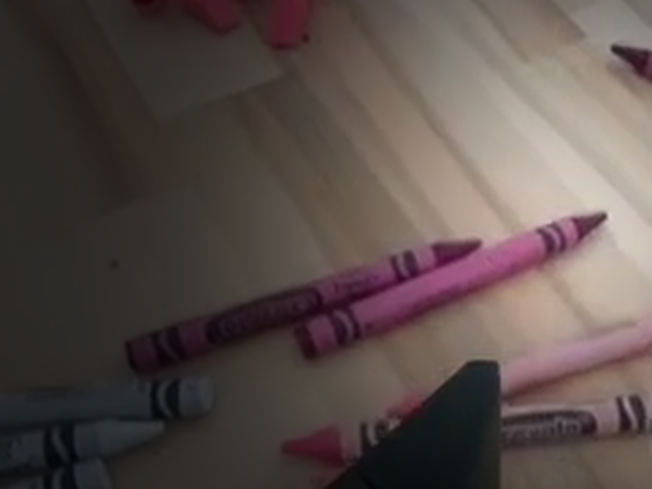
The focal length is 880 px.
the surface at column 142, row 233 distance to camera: 24.7 centimetres
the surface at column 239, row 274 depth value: 23.6 centimetres
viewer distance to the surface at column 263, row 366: 21.9 centimetres
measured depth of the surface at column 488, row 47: 28.4 centimetres
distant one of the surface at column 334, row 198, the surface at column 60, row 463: the surface at column 334, row 198
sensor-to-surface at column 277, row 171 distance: 25.7 centimetres
